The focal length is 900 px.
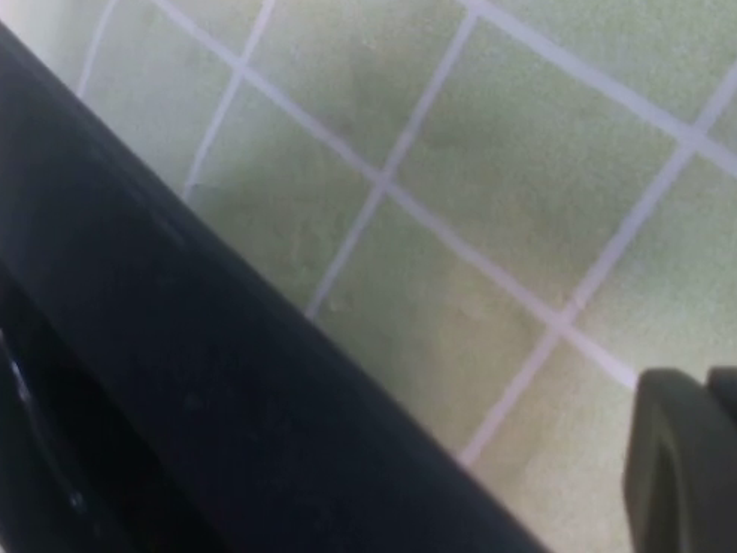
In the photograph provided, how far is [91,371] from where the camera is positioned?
19.7cm

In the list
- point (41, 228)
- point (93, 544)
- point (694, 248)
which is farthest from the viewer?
point (93, 544)

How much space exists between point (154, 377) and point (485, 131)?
0.263ft

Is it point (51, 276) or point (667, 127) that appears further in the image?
point (51, 276)

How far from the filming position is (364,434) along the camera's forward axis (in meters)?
0.126

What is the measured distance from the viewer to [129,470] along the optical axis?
19.7 cm

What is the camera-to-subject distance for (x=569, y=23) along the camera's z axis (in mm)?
169

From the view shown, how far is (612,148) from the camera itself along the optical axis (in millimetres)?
165

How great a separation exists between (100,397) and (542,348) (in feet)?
0.319

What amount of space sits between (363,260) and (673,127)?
72 millimetres

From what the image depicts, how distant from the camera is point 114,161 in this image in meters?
0.148

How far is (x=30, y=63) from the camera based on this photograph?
0.524 feet

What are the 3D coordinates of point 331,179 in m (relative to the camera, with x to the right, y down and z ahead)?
(-0.008, -0.022, 0.205)

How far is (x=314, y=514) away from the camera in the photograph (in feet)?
0.470

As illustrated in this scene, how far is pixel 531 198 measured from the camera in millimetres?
176

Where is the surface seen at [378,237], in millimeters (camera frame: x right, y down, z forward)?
(2, -9, 198)

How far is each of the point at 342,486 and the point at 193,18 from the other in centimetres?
14.1

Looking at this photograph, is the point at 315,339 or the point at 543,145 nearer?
the point at 315,339

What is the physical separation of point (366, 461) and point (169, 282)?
4.7cm

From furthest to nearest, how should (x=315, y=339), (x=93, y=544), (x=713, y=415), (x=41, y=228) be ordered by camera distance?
(x=93, y=544) → (x=41, y=228) → (x=315, y=339) → (x=713, y=415)

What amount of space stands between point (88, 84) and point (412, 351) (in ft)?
0.425

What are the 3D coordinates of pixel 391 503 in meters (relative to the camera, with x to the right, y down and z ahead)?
(0.003, 0.032, 0.127)

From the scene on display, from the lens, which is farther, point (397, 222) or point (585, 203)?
point (397, 222)
